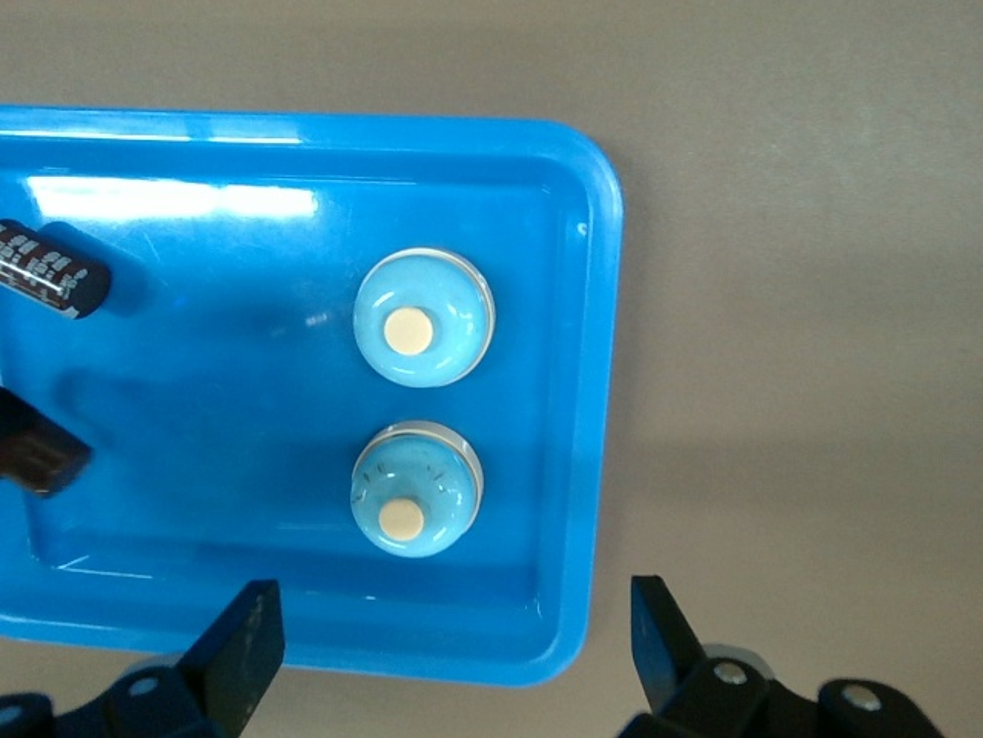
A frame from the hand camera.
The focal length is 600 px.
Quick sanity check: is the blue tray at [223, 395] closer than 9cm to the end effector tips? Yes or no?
no

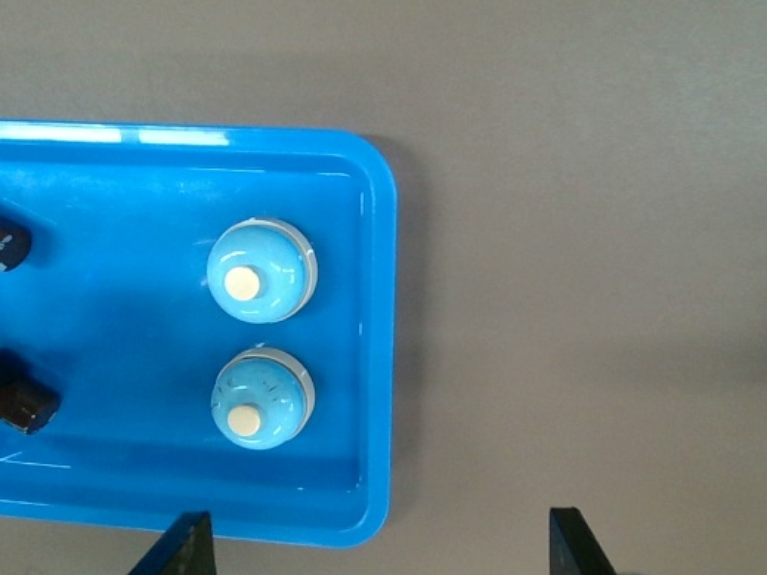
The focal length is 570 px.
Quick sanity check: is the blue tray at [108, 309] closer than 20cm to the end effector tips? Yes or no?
no

